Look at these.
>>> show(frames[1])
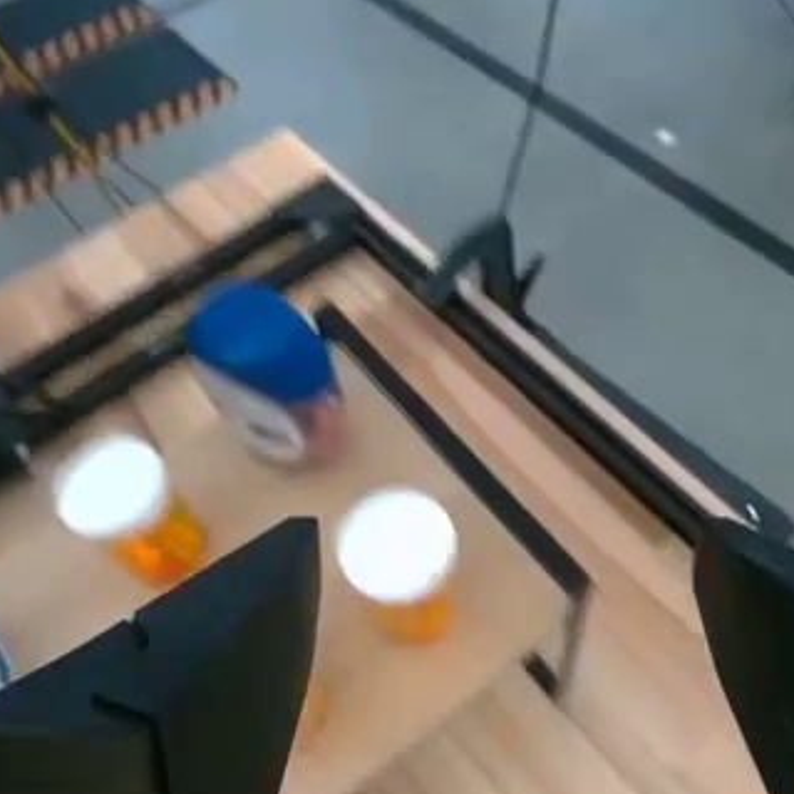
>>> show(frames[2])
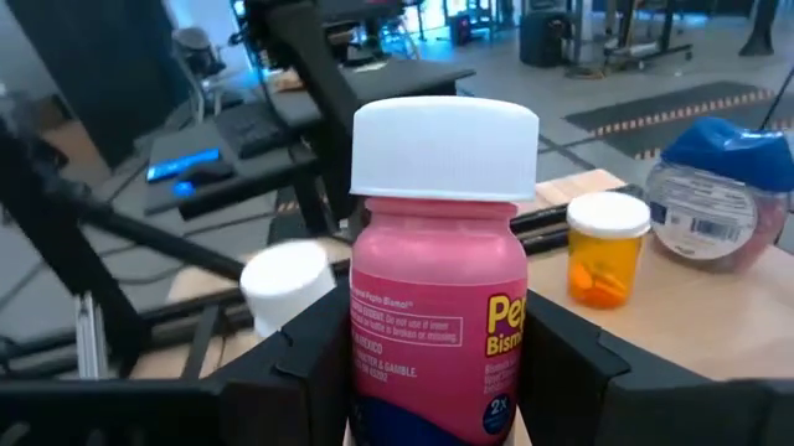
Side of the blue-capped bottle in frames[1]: left.
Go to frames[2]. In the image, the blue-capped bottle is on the right.
